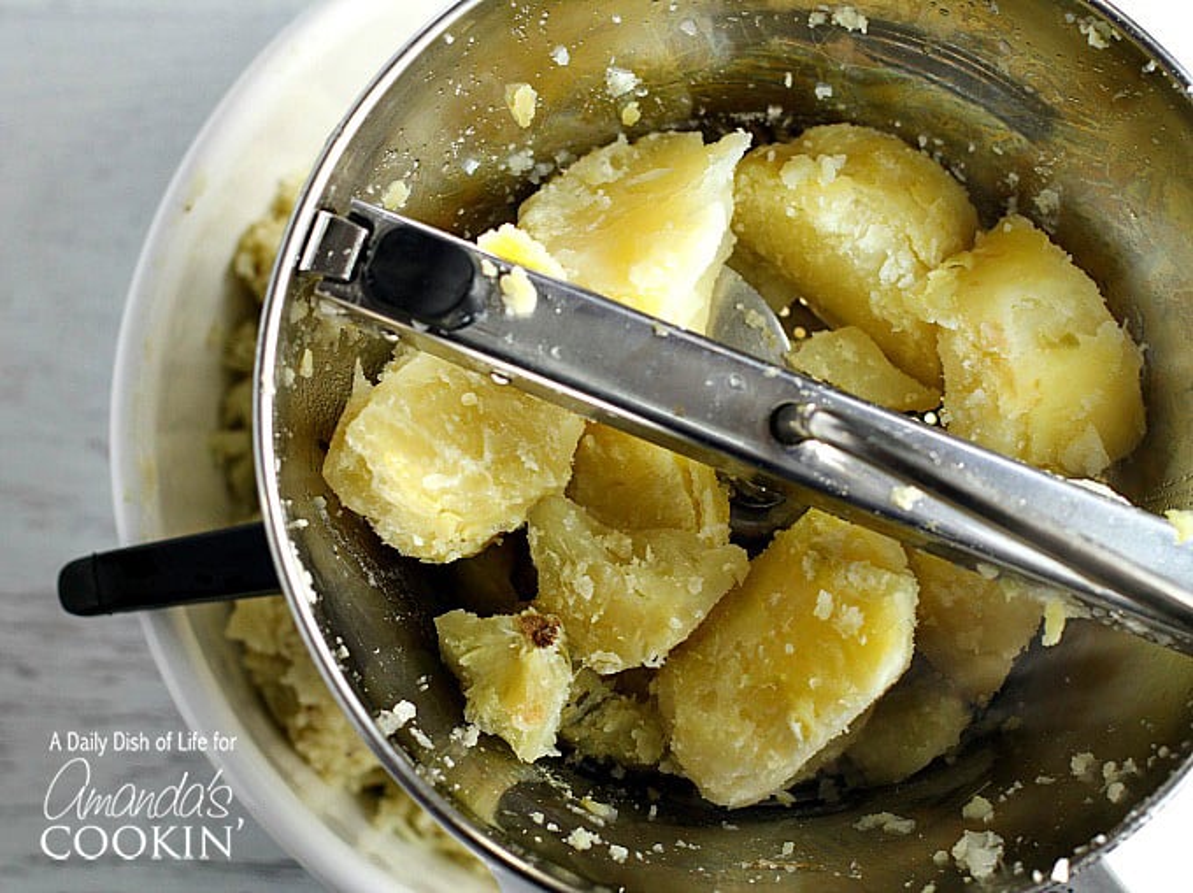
Range to the spot at (734, 746)?
=> 41.6 cm.
From the camera, how far is the black handle grip?
=> 42.0 cm.
Tell me if the boiled potato piece at (790, 658) is nearer to the camera than 52 cm. Reply YES or NO.
=> YES.
How far off is the spot at (874, 37) from whoever took this picture?
=> 44.1 cm.
how far away is the spot at (639, 764) from the camera in this shot
=> 44.5 cm.
depth from camera for the spot at (953, 106)
=> 45.0 cm.
